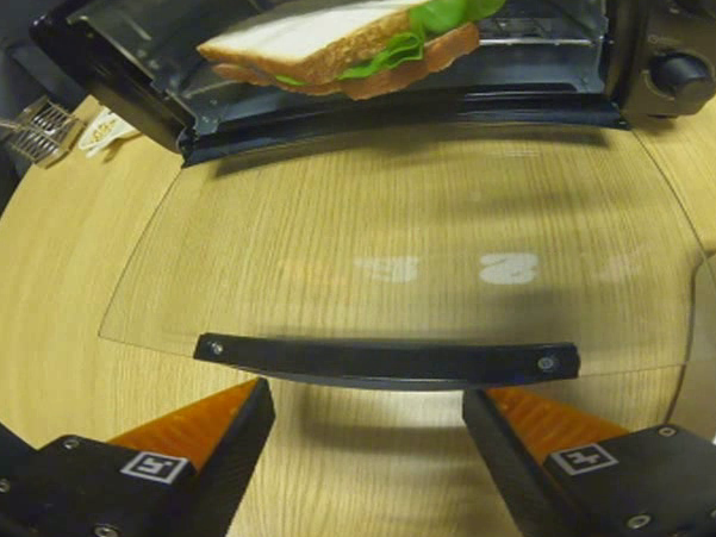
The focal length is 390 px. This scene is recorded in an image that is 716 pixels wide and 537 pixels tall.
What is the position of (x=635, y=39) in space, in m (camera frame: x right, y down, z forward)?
(0.134, -0.124, 0.118)

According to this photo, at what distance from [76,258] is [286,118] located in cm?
26.7

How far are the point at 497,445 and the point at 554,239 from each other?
122mm

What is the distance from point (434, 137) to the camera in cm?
22.7

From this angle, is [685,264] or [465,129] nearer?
[685,264]

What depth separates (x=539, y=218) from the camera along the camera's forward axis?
0.607 feet

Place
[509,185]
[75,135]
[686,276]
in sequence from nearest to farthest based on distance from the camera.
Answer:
1. [686,276]
2. [509,185]
3. [75,135]

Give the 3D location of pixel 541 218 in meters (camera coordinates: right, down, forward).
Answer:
(0.095, -0.029, 0.185)

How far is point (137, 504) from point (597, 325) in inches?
7.36

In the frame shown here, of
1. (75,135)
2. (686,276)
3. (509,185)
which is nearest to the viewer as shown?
(686,276)

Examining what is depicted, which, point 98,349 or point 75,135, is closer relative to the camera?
point 98,349

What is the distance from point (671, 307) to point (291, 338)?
0.197 metres

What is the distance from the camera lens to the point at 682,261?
0.148 m

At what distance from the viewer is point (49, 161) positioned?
1.500 ft

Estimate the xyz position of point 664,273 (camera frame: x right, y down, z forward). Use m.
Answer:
(0.152, 0.005, 0.150)

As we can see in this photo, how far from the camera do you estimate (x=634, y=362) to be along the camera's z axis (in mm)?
143

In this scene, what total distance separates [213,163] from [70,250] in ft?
0.663

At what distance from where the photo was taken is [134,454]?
0.257ft

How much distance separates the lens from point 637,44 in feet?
0.388

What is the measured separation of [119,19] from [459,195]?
24.3 cm

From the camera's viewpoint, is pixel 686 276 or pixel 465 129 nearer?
pixel 686 276

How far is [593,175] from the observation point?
18.3 centimetres

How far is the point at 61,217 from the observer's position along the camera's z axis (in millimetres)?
370
